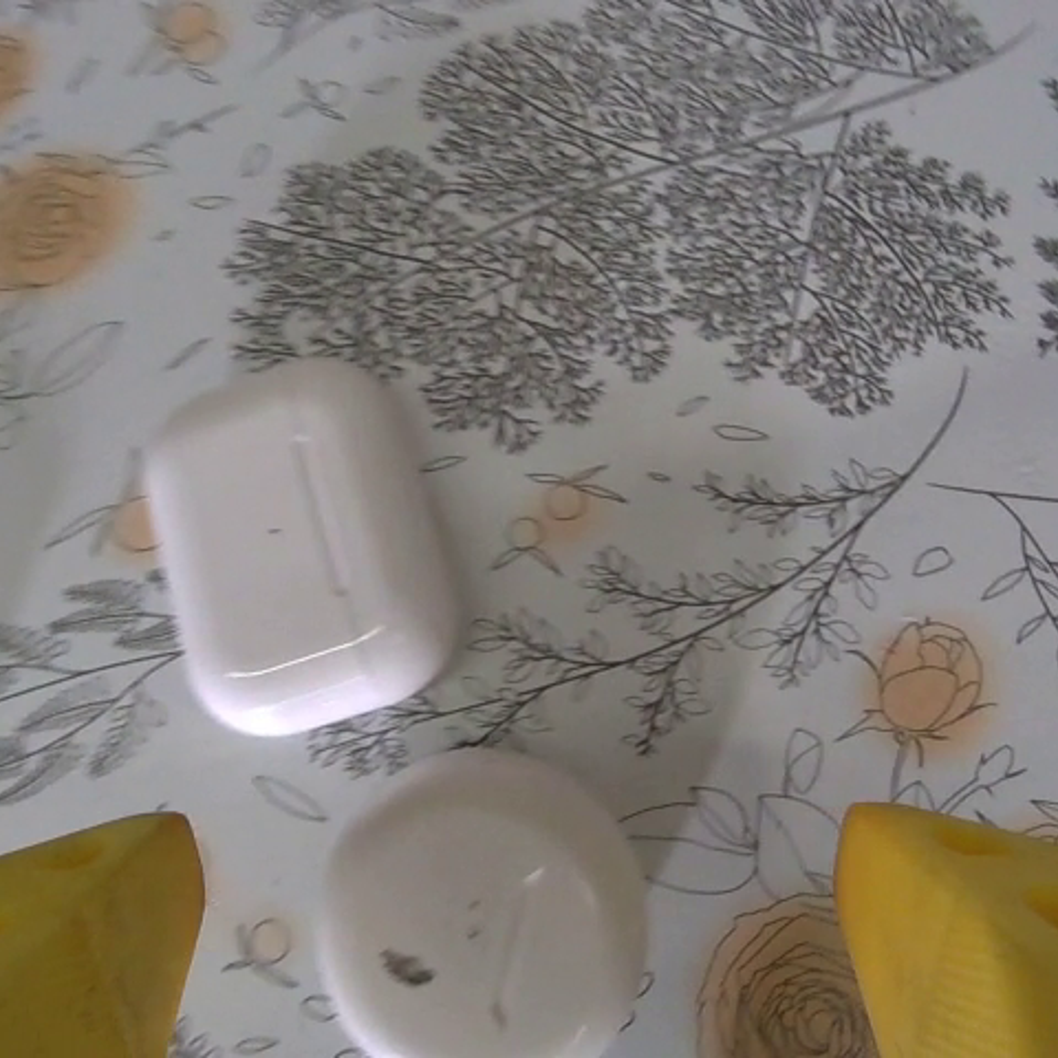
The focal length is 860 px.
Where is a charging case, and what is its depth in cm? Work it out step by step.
Location: (298, 549)
Endpoints: (249, 378), (350, 718)
Apparent size = sqrt((350 - 249)^2 + (718 - 378)^2) = 355 px
True size: about 5.7 cm
Distance = focal length * true size / apparent size = 860 * 5.7 / 355 = 13.8 cm
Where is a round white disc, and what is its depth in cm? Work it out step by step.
Location: (486, 904)
Endpoints: (322, 903), (644, 903)
Apparent size = 644 - 322 = 322 px
True size: about 4.7 cm
Distance = focal length * true size / apparent size = 860 * 4.7 / 322 = 12.6 cm
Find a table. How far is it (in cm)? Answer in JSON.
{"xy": [790, 333], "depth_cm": 15.6}
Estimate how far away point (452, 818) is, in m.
0.123
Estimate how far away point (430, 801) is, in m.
0.125
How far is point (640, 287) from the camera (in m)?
0.160
